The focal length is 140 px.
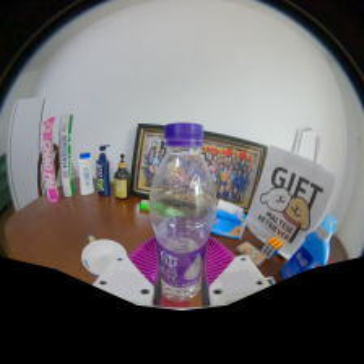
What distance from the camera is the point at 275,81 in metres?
0.500

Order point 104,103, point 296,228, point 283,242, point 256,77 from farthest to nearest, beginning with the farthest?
point 104,103 → point 256,77 → point 283,242 → point 296,228

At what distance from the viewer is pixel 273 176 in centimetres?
43.8

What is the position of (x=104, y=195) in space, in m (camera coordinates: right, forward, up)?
(-0.372, 0.602, -0.070)

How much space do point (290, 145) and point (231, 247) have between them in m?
0.631

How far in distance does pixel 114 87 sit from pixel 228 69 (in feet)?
2.032

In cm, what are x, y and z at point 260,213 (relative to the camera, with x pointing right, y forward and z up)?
(29.8, 47.5, -12.4)

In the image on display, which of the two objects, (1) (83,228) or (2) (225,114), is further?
(2) (225,114)

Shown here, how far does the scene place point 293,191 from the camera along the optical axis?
0.364m

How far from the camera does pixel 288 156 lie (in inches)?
14.94

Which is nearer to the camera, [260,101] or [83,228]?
[83,228]

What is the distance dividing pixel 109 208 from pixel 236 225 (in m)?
0.494

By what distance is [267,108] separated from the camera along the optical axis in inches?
22.07

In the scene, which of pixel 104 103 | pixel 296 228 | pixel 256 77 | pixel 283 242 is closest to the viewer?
pixel 296 228

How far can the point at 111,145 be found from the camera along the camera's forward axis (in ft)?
2.271

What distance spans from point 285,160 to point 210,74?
20.80 inches

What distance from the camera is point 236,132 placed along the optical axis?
24.45 inches

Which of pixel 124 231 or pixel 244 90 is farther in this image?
pixel 244 90

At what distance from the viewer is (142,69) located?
55.2 cm

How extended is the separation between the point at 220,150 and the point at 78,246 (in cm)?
64.9

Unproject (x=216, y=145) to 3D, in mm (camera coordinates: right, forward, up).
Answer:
(149, 596, 157)

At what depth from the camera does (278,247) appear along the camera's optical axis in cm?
35.3

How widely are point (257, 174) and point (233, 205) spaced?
0.742ft
